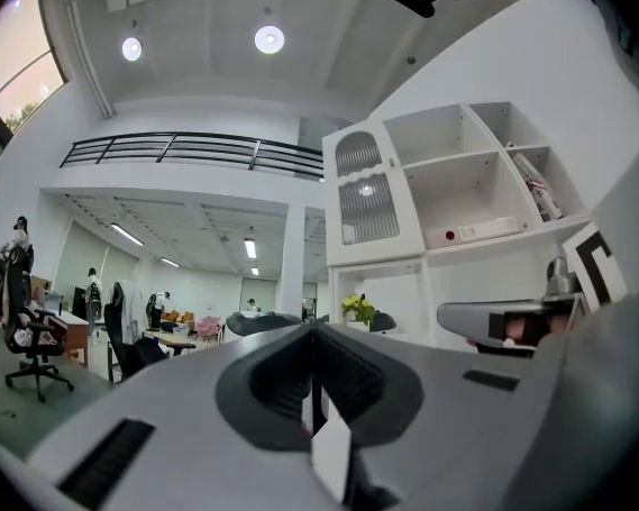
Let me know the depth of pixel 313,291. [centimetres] Somewhere near 571.5 centimetres.
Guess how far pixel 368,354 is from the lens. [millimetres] Roughly 71 millimetres from the viewpoint.
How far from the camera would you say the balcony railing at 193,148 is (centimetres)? It's roughly 196.2 centimetres from the lens.
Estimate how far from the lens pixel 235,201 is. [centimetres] It's roughly 196.5 centimetres from the lens.
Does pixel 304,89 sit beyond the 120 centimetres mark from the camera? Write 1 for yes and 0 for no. 1
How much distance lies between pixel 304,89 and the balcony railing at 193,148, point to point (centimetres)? About 283.0 centimetres apart.
